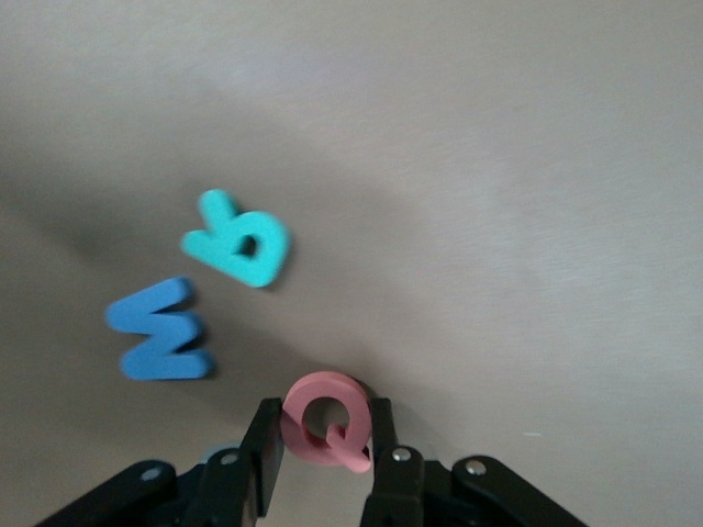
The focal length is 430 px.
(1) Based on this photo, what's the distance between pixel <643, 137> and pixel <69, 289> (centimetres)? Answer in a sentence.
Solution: A string stretched from pixel <643, 137> to pixel <69, 289> would measure 22.0 centimetres.
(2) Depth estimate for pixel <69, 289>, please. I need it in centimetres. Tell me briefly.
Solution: Along the camera's viewing axis, pixel <69, 289> is 16.4 centimetres out.
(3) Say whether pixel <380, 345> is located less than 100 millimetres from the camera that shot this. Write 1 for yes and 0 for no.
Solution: 0
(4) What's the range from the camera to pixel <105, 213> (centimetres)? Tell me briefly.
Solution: In camera coordinates, pixel <105, 213> has a depth of 16.0 centimetres.
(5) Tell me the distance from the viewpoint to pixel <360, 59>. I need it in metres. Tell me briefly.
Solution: The camera is separated from pixel <360, 59> by 0.150 metres.
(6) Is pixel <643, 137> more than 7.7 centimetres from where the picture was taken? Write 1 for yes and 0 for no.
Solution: 1
